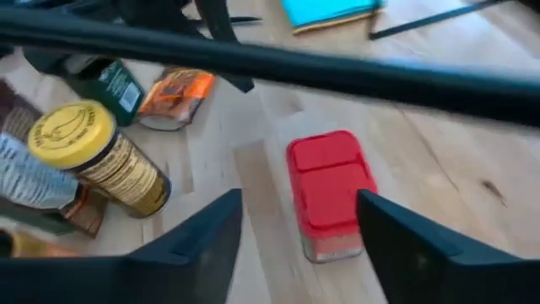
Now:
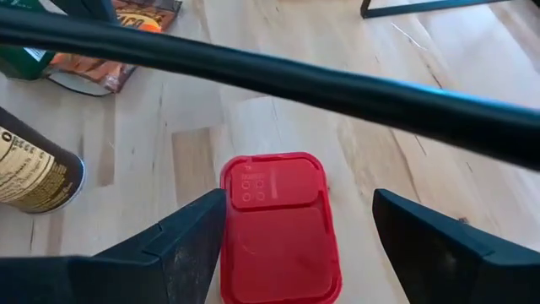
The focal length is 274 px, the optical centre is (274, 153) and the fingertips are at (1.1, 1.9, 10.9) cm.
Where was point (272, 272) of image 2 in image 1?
[332, 206]
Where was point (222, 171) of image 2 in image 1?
[284, 150]
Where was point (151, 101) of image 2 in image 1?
[213, 128]
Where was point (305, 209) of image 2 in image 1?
[348, 165]
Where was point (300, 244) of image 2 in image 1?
[348, 186]
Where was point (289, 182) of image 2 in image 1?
[334, 149]
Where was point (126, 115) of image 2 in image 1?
[196, 140]
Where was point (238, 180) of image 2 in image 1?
[298, 153]
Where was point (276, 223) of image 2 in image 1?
[329, 175]
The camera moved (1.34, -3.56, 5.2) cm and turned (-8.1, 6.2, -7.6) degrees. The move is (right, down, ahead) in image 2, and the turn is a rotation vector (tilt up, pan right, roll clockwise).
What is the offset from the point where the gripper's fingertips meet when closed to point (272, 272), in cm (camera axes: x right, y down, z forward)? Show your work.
Match in image 1: (332, 206)
Lens distortion: small
Without the rotation = (332, 206) rotated by (8.1, -6.2, 7.6) degrees = (296, 171)
Parallax in y = 171 - 272 = -101 px
Pixels from centre = 171 - 153 = 18 px
Depth = (focal length × move down - pixels from centre × move ahead) / parallax = (274 × (-3.56) - 18 × 5.2) / (-101) = (-975.44 - 93.6) / (-101) = -1069.04 / (-101) = 10.6 cm
Right of the camera = (x - centre x) × depth / focal length = (272 - 274) × 10.6 / 274 = -0.1 cm
Down from the camera = (y - centre y) × depth / focal length = (272 - 153) × 10.6 / 274 = 4.6 cm
From the fingertips = (right, down, depth) - fingertips = (-0.1, 4.6, 10.6) - (1.1, 1.9, 10.9) = (-1.2, 2.7, -0.3) cm
Between the fingers? no
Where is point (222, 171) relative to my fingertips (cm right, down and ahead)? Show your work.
Match in image 1: (284, 150)
Lens distortion: small
Without the rotation = (284, 150) rotated by (8.1, -6.2, 7.6) degrees = (257, 110)
Parallax in y = 110 - 171 = -61 px
Pixels from centre = 110 - 153 = -43 px
Depth = (focal length × move down - pixels from centre × move ahead) / parallax = (274 × (-3.56) - (-43) × 5.2) / (-61) = (-975.44 - (-223.6)) / (-61) = -751.84 / (-61) = 12.3 cm
Right of the camera = (x - centre x) × depth / focal length = (222 - 274) × 12.3 / 274 = -2.3 cm
Down from the camera = (y - centre y) × depth / focal length = (171 - 153) × 12.3 / 274 = 0.8 cm
From the fingertips = (right, down, depth) - fingertips = (-2.3, 0.8, 12.3) - (1.1, 1.9, 10.9) = (-3.4, -1.1, 1.4) cm
Between the fingers? no
